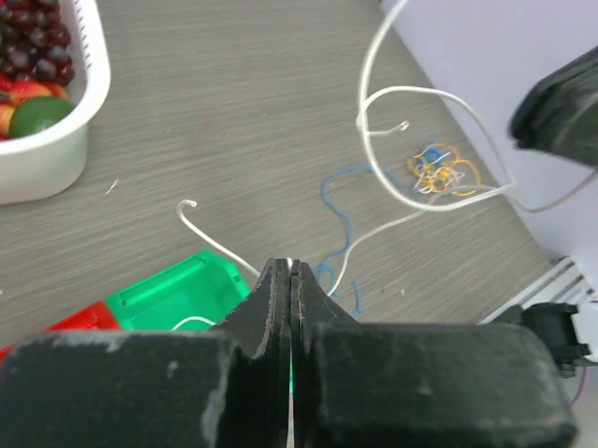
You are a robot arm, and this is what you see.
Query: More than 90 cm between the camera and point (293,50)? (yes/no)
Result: no
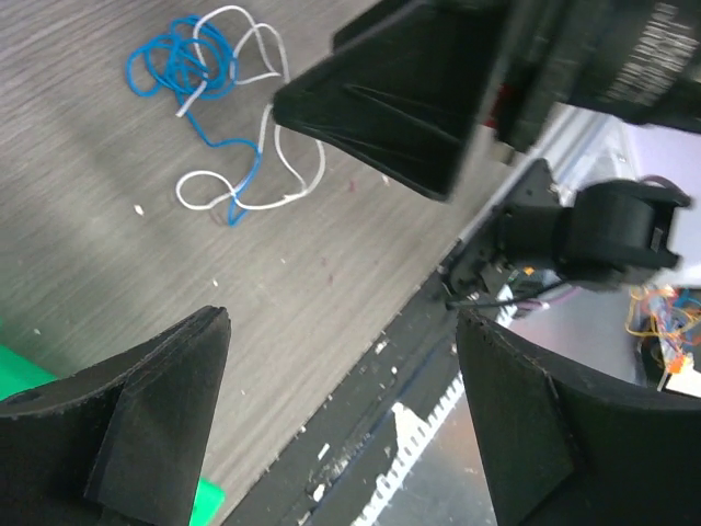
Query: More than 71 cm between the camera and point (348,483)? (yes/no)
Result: no
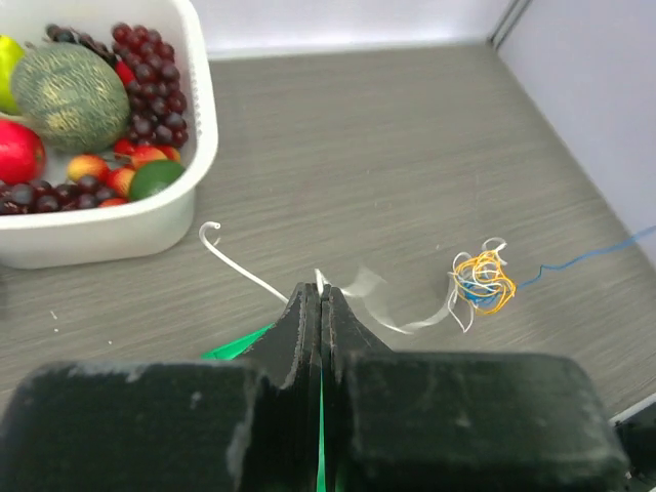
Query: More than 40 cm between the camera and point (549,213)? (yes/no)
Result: yes
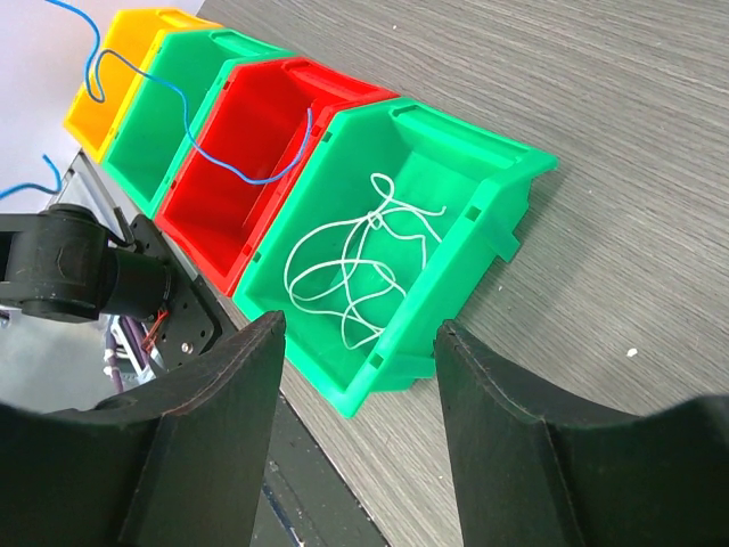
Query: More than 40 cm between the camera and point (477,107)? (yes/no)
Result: no
